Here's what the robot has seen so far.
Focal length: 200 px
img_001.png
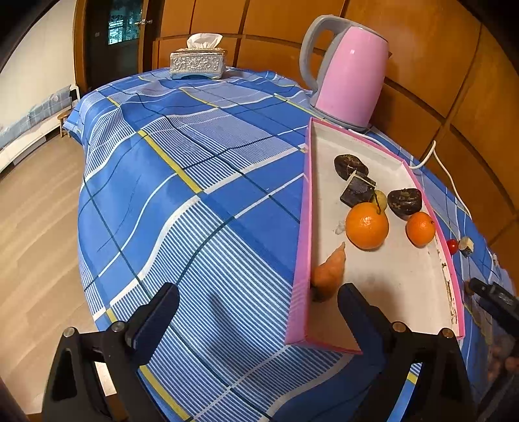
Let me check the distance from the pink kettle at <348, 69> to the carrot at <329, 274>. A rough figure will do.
38 centimetres

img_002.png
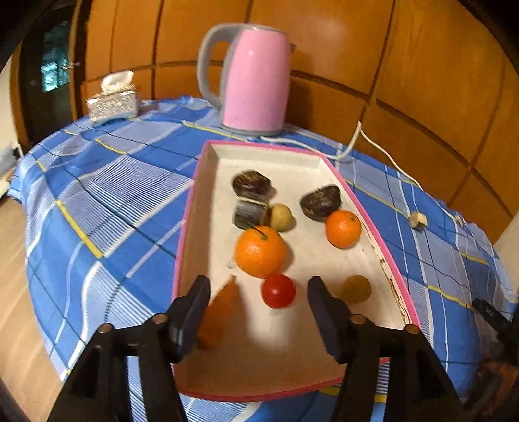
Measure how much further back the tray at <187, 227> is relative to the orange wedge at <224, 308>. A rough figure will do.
3 centimetres

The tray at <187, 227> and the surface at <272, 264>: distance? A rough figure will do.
7 centimetres

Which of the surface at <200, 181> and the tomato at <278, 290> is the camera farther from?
the surface at <200, 181>

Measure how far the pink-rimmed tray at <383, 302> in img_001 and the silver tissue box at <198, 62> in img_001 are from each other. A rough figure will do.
68 centimetres

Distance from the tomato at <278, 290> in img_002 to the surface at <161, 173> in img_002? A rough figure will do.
23 centimetres

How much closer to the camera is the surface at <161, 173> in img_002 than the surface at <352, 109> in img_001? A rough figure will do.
7 centimetres

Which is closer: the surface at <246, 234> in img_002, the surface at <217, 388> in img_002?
the surface at <217, 388> in img_002

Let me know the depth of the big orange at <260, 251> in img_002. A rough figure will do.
14 centimetres

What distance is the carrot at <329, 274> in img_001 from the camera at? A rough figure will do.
12 centimetres

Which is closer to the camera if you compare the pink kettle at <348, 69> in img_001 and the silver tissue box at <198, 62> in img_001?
the pink kettle

